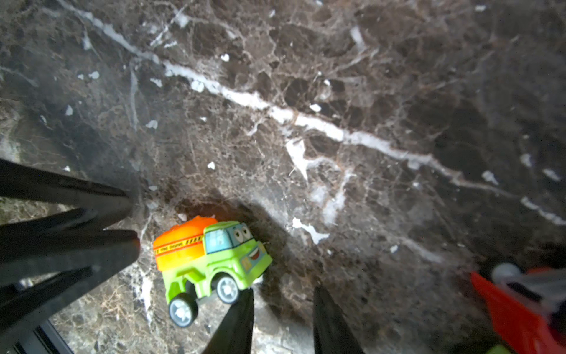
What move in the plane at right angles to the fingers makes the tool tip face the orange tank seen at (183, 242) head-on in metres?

It needs 0.045 meters to the left and 0.025 meters up.

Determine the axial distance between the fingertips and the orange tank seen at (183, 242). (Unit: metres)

The orange tank seen at (183, 242) is 0.006 meters ahead.

